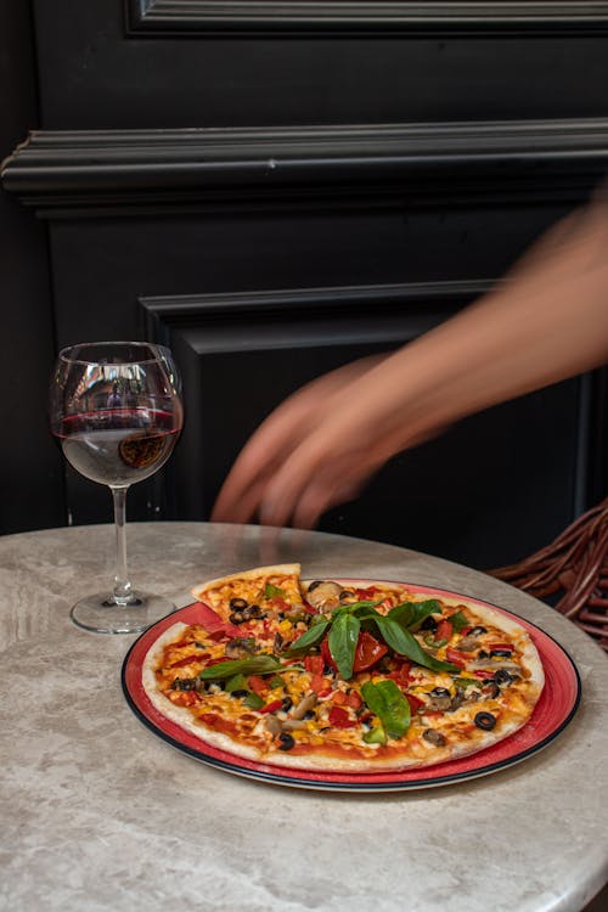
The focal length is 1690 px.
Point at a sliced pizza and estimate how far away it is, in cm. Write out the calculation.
Position in the image: (343, 674)
Edge pixels: (146, 663), (540, 685)
Span in the image = √((540 - 146)² + (685 - 663)²) = 395 px
Actual span ≈ 28.9 cm
Depth = focal length · actual span / span in the image = 1690 · 28.9 / 395 = 123.6 cm
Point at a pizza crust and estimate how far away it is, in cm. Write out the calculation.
Position in the image: (325, 754)
Edge pixels: (146, 692), (533, 703)
Span in the image = √((533 - 146)² + (703 - 692)²) = 387 px
Actual span ≈ 26.3 cm
Depth = focal length · actual span / span in the image = 1690 · 26.3 / 387 = 114.9 cm
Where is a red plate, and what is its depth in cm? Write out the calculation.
Position in the image: (370, 781)
Edge pixels: (140, 719), (574, 711)
Span in the image = √((574 - 140)² + (719 - 711)²) = 434 px
Actual span ≈ 29.9 cm
Depth = focal length · actual span / span in the image = 1690 · 29.9 / 434 = 116.4 cm
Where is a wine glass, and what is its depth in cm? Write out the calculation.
Position in the image: (116, 449)
Edge pixels: (113, 342), (120, 631)
Span in the image = √((120 - 113)² + (631 - 342)²) = 289 px
Actual span ≈ 23.3 cm
Depth = focal length · actual span / span in the image = 1690 · 23.3 / 289 = 136.3 cm
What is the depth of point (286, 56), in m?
1.948
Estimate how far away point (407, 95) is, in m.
2.015
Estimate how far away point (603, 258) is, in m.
1.703
